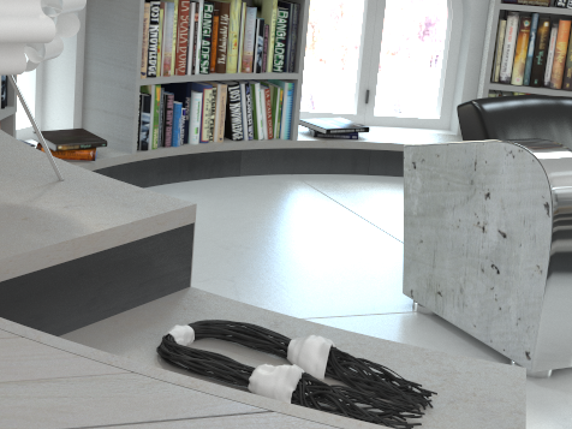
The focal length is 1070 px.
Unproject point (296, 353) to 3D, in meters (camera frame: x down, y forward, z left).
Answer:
(0.23, 1.80, -0.02)

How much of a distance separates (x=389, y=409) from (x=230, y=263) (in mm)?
2309

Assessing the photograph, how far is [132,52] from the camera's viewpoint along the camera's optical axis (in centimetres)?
464

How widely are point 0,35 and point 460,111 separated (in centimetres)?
208

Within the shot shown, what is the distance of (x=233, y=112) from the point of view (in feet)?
16.9

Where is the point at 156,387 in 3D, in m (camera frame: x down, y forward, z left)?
(0.21, 1.29, 0.16)

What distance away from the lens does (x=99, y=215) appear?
196 cm

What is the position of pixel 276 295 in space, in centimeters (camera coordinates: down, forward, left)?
(27, 366, 3)

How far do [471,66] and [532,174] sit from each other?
2718 millimetres

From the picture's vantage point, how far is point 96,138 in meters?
4.60

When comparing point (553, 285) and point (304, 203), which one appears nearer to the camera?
point (553, 285)

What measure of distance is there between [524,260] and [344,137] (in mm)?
2400

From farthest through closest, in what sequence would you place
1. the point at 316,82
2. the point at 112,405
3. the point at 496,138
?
1. the point at 316,82
2. the point at 496,138
3. the point at 112,405

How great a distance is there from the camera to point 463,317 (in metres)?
3.41

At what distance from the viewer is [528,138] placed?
130 inches

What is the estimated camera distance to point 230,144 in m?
5.15

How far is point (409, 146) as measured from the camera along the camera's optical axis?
11.8 feet

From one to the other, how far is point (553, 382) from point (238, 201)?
1.95 meters

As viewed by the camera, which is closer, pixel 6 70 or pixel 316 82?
pixel 6 70

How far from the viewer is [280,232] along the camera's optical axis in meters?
4.38

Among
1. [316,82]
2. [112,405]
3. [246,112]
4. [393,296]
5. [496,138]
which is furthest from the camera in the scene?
[316,82]

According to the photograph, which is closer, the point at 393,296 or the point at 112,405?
the point at 112,405

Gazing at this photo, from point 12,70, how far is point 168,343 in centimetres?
62
